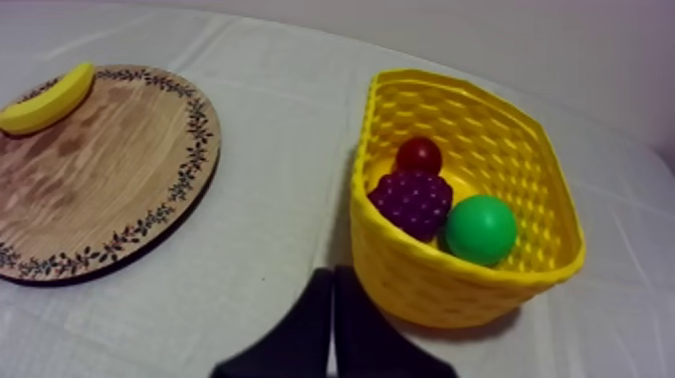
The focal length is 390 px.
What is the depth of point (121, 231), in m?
0.276
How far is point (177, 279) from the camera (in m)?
0.274
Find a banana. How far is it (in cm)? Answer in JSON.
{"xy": [48, 100], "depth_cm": 32.4}
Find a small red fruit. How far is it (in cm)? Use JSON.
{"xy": [419, 153], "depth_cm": 37.5}
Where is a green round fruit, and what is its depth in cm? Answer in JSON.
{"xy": [481, 228], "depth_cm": 31.3}
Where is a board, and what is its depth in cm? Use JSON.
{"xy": [100, 181], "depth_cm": 31.1}
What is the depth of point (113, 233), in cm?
27.4
